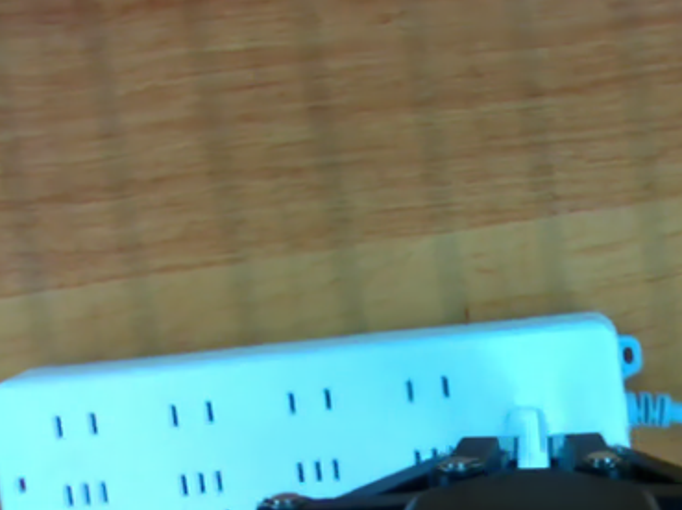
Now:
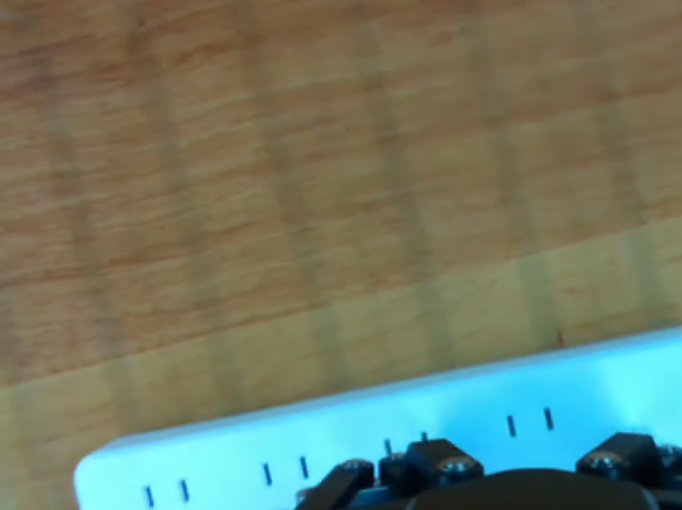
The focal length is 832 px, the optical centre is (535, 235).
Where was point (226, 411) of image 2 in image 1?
[140, 352]
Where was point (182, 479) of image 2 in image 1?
[91, 412]
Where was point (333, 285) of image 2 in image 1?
[255, 243]
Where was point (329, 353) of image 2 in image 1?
[246, 307]
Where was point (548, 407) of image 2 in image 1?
[445, 376]
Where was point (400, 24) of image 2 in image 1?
[342, 0]
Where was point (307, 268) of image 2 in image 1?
[231, 224]
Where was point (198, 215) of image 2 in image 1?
[128, 162]
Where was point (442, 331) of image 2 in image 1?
[356, 297]
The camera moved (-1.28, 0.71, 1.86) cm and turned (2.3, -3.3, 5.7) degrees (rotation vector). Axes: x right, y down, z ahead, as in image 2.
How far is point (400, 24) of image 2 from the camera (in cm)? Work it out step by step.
Same point in image 1: (342, 0)
Lens distortion: small
With the camera's turn undone = (342, 0) rotated by (-2.3, 3.3, -5.7) degrees = (373, 56)
Parallax in y = 56 - 24 = 32 px
Pixels from centre = 56 - 235 = -179 px
Depth = (focal length · move down - pixels from centre · move ahead) / parallax = (832 · 0.71 - (-179) · 1.86) / 32 = (590.72 - (-332.94)) / 32 = 923.66 / 32 = 28.9 cm
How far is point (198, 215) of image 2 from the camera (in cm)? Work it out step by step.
Same point in image 1: (128, 162)
Lens distortion: small
With the camera's turn undone = (128, 162) rotated by (-2.3, 3.3, -5.7) degrees = (183, 234)
Parallax in y = 234 - 215 = 19 px
Pixels from centre = 234 - 235 = -1 px
Depth = (focal length · move down - pixels from centre · move ahead) / parallax = (832 · 0.71 - (-1) · 1.86) / 19 = (590.72 - (-1.86)) / 19 = 592.58 / 19 = 31.2 cm
